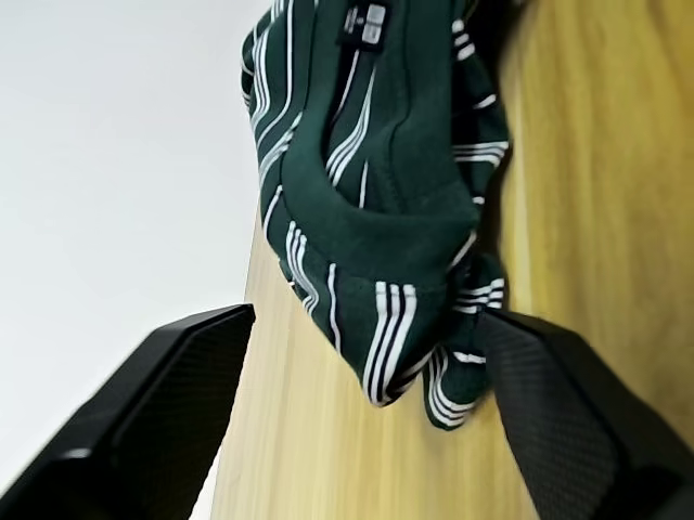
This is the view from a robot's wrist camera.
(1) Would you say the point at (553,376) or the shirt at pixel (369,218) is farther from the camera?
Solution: The shirt at pixel (369,218)
